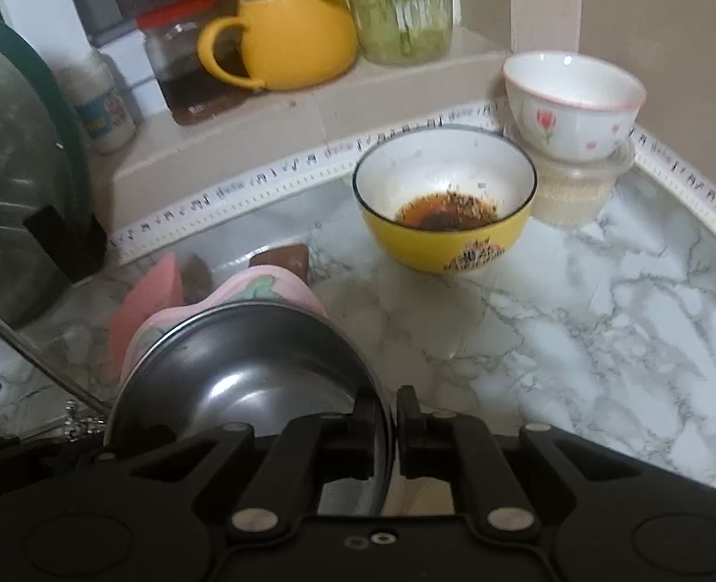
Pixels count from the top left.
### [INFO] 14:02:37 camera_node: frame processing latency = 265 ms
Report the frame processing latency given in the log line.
The frame processing latency is 265 ms.

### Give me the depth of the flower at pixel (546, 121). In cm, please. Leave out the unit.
26.3

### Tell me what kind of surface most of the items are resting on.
They are on a grey and white marble-patterned countertop.

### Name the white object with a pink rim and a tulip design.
It is a bowl.

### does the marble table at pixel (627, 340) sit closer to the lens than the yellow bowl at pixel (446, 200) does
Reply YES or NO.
YES

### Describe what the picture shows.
A black gripper reaches over a metal bowl, with a yellow bowl holding some reddish-brown sauce, a flowered white bowl and several containers beyond it.

